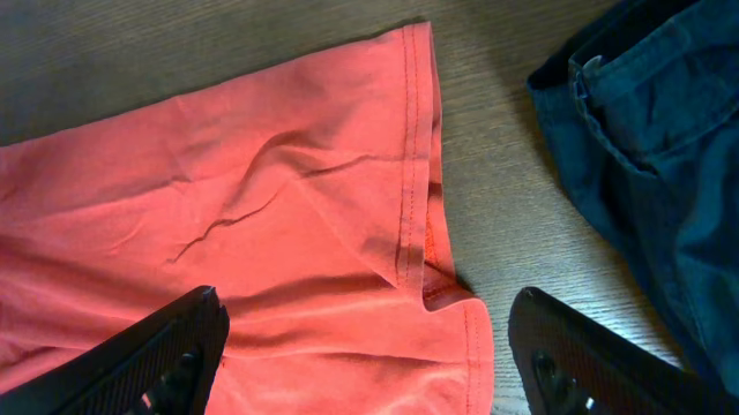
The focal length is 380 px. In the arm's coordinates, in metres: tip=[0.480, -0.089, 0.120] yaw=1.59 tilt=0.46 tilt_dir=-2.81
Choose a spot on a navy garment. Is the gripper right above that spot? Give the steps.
Navy garment: pixel (635, 90)
Going straight down, the gripper lands at: (399, 269)
Gap right in the picture: about 0.081 m
Gap up in the picture: about 0.073 m
Picture right, in the arm's axes = (cos(yaw), sin(yaw)) = (cos(1.59), sin(1.59)) = (-0.019, 1.000)
Picture up, in the arm's axes = (-sin(yaw), cos(yaw)) = (-1.000, -0.019)
Move = gap right * picture right + gap up * picture up = 0.081 * (-0.019, 1.000) + 0.073 * (-1.000, -0.019) = (-0.075, 0.080) m
New position = tip + move = (0.480, -0.089) + (-0.075, 0.080) = (0.405, -0.009) m
Length of the move = sqrt((-0.075)^2 + 0.080^2) = 0.110 m
Lined up (within 0.02 m)? 0.110 >= 0.02, so no
